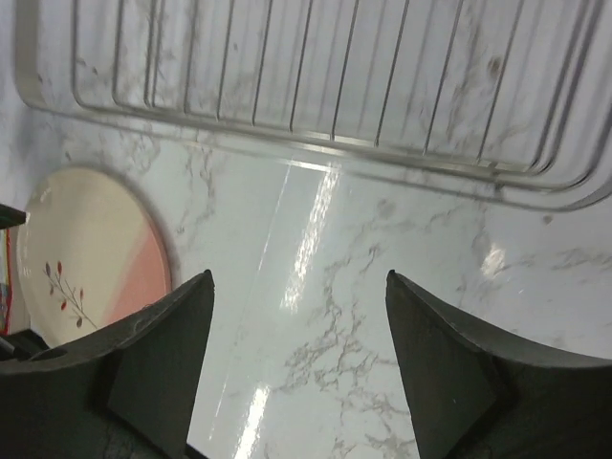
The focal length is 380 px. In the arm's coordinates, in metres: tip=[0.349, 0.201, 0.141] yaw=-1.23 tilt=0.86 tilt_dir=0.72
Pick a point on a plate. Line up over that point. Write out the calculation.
Plate: pixel (92, 262)
Where the gripper would land: (371, 245)
Offset right in the picture ≈ -0.288 m
Offset up in the picture ≈ -0.032 m
Picture right, in the arm's axes = (cos(yaw), sin(yaw)) = (cos(-1.23), sin(-1.23)) = (0.334, -0.942)
Picture up, in the arm's axes = (-sin(yaw), cos(yaw)) = (0.942, 0.334)
Move = offset right × picture right + offset up × picture up = -0.288 × (0.334, -0.942) + (-0.032) × (0.942, 0.334) = (-0.126, 0.261) m
Target = tip + move = (0.349, 0.201) + (-0.126, 0.261) = (0.223, 0.462) m
Distance to move = √((-0.126)² + 0.261²) = 0.290 m
Lined up already (within 0.02 m)? 0.290 ≥ 0.02, so no
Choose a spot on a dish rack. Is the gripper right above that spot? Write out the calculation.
Dish rack: pixel (483, 96)
Where the gripper would land: (371, 245)
Offset right in the picture ≈ 0.069 m
Offset up in the picture ≈ 0.095 m
Picture right, in the arm's axes = (cos(yaw), sin(yaw)) = (cos(-1.23), sin(-1.23)) = (0.334, -0.942)
Picture up, in the arm's axes = (-sin(yaw), cos(yaw)) = (0.942, 0.334)
Move = offset right × picture right + offset up × picture up = 0.069 × (0.334, -0.942) + 0.095 × (0.942, 0.334) = (0.113, -0.033) m
Target = tip + move = (0.349, 0.201) + (0.113, -0.033) = (0.462, 0.168) m
Distance to move = √(0.113² + (-0.033)²) = 0.118 m
Lined up (within 0.02 m)? 0.118 ≥ 0.02, so no
